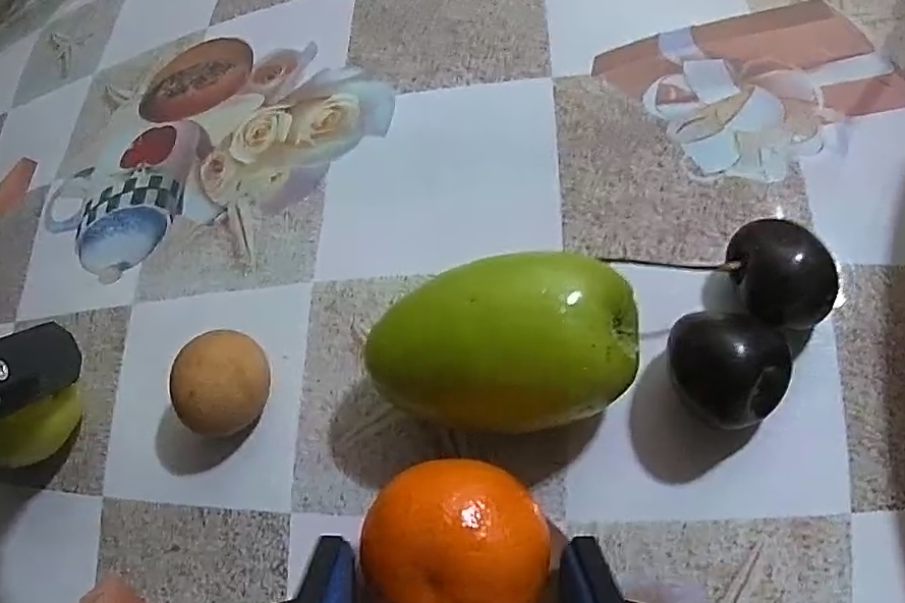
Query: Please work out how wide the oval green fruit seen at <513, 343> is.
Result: About 0.03 metres, judging by the image.
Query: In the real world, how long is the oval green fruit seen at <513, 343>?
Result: I make the oval green fruit seen at <513, 343> about 0.05 metres.
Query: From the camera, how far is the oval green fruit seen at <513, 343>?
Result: Somewhere near 0.11 metres.
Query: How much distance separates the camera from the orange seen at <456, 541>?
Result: About 0.11 metres from the camera.
